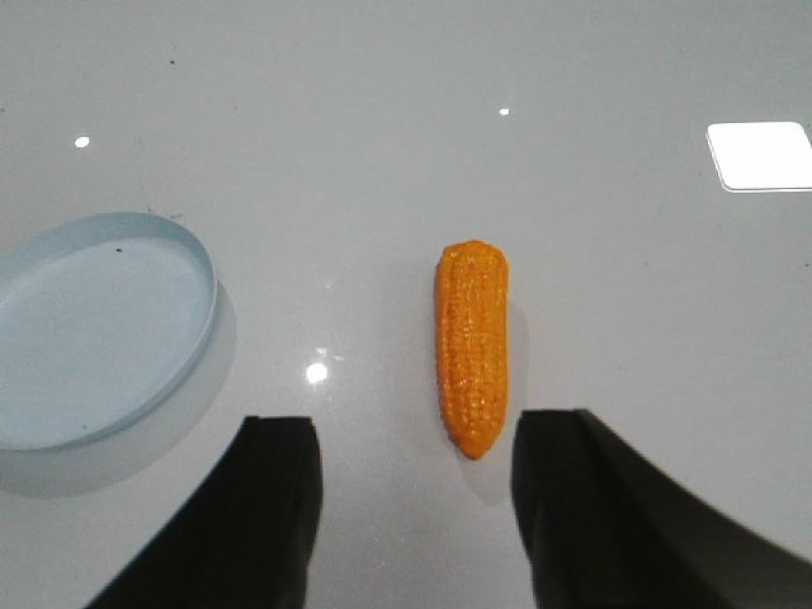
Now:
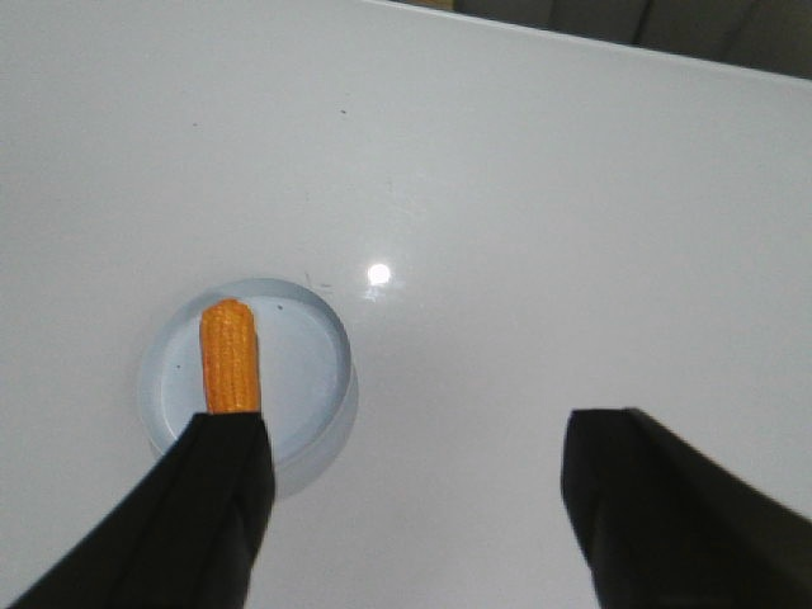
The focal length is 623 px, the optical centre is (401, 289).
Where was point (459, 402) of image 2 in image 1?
[360, 288]
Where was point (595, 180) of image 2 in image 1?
[460, 57]
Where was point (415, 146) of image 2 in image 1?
[258, 72]
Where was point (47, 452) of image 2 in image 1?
out of view
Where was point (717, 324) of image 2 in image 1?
[629, 143]
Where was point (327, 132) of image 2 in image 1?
[157, 82]
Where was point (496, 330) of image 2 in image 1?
[388, 208]
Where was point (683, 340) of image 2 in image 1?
[598, 166]
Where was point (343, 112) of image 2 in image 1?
[172, 62]
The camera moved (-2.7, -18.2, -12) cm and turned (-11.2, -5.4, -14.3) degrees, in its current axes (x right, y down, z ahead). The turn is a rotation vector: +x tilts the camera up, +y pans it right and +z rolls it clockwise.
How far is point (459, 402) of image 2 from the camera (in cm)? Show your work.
Match in image 1: (360, 288)
Lens distortion: small
With the camera's turn undone = (360, 288) rotated by (11.2, 5.4, 14.3) degrees = (435, 163)
Parallax in y = 163 - 402 = -239 px
Pixels from centre = 163 - 289 = -126 px
Depth = (focal length · move down - pixels from centre · move ahead) / parallax = (623 · (-18.2) - (-126) · (-12)) / (-239) = (-11338.6 - 1512) / (-239) = -12850.6 / (-239) = 53.8 cm
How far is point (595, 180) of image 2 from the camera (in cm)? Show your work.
Match in image 1: (460, 57)
Lens distortion: small
With the camera's turn undone = (460, 57) rotated by (11.2, 5.4, 14.3) degrees = (607, -66)
Parallax in y = -66 - 180 = -246 px
Pixels from centre = -66 - 289 = -355 px
Depth = (focal length · move down - pixels from centre · move ahead) / parallax = (623 · (-18.2) - (-355) · (-12)) / (-246) = (-11338.6 - 4260) / (-246) = -15598.6 / (-246) = 63.4 cm
